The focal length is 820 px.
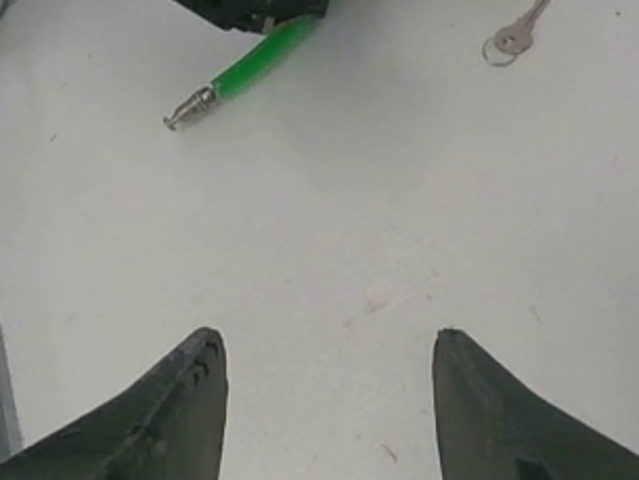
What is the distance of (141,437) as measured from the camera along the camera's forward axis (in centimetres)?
9.4

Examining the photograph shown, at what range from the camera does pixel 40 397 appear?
442mm

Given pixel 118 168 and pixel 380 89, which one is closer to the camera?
pixel 380 89

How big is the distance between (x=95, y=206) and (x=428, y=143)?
0.659ft

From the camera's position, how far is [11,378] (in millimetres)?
457

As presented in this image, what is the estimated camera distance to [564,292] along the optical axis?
0.361m

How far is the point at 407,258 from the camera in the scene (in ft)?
1.298

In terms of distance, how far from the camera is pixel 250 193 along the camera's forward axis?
1.461 ft

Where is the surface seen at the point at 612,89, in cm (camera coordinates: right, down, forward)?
(14.2, -7.3, 39.2)

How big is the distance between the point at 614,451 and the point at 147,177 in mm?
414

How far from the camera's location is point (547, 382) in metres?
0.349

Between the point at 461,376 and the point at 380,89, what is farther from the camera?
the point at 380,89

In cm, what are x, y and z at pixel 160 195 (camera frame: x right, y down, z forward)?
(-9.0, -2.5, 46.8)

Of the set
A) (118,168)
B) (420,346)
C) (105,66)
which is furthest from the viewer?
(105,66)

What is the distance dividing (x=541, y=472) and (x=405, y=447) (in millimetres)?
287

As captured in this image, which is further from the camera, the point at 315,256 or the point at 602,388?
the point at 315,256

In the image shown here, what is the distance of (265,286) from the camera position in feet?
1.375

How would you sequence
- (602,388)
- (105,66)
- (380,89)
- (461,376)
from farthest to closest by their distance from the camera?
(105,66) > (380,89) > (602,388) > (461,376)

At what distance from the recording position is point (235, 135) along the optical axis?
1.526 ft

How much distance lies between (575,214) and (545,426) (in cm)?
29.3

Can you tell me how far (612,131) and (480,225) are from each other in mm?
76

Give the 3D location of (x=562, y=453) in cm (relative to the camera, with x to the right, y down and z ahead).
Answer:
(2.7, 2.3, 8.8)

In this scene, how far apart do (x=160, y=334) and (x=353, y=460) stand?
12.8 centimetres
